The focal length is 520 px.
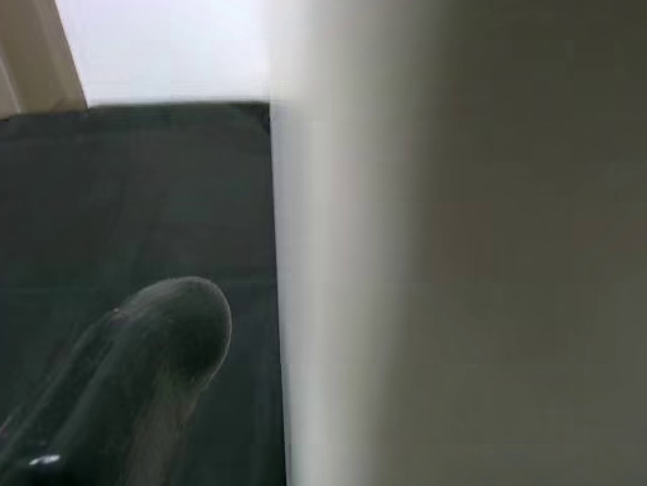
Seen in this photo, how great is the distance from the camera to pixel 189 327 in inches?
3.12

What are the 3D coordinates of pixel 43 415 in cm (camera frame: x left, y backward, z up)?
(3.3, -6.0, -2.0)

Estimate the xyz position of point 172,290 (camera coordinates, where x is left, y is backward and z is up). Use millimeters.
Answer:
(25, -86, -8)

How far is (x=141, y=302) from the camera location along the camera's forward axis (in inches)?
3.18

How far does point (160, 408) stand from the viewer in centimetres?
7.0

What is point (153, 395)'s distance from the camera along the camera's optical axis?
68mm

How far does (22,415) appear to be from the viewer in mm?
63

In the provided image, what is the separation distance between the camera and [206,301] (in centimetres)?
8.8

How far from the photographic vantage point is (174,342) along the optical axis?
7.5cm

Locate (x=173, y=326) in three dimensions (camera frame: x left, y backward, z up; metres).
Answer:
(0.022, -0.076, -0.012)

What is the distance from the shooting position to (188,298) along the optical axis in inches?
3.33

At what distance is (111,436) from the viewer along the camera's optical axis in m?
0.060
